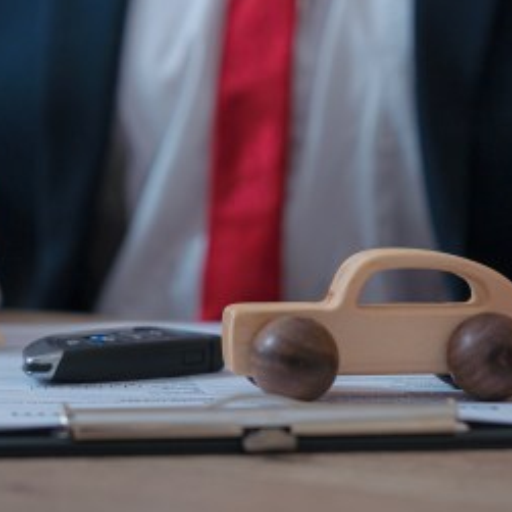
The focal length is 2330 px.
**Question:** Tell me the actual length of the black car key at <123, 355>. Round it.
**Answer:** approximately 7 cm

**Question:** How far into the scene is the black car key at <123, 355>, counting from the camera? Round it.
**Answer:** approximately 78 cm

